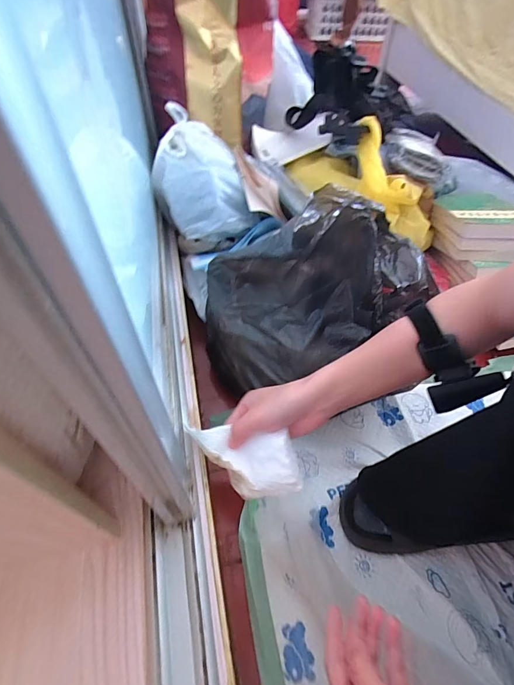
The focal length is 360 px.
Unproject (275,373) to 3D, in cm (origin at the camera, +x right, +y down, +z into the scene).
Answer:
(2.6, 4.2, 50.4)

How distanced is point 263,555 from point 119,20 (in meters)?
0.843

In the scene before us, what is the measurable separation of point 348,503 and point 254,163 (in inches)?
21.40

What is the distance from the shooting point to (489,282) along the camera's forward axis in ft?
1.059

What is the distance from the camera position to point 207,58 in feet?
2.109

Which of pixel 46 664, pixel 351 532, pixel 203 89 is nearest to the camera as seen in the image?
pixel 46 664

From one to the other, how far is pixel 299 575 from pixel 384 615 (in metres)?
0.151

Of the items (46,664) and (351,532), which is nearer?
(46,664)

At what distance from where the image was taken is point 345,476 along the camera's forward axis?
20.74 inches

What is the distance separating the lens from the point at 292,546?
17.95 inches

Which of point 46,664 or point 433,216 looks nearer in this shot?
point 46,664

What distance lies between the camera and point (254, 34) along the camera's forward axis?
2.133ft

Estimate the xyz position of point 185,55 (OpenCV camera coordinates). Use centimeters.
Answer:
(-12.4, -50.2, 63.8)

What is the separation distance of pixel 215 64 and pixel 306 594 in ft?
2.737

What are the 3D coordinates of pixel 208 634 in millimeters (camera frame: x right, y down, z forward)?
(-45, 272, 339)

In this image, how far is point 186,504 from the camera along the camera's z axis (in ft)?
1.332

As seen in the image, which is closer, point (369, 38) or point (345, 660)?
point (345, 660)

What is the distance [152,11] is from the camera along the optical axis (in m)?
0.598

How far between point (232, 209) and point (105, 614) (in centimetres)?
55.2

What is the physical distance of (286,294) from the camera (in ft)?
1.648

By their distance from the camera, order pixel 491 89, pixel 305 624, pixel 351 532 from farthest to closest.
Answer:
pixel 491 89 > pixel 351 532 > pixel 305 624

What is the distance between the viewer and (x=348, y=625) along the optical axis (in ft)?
1.022

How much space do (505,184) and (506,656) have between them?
91.0cm
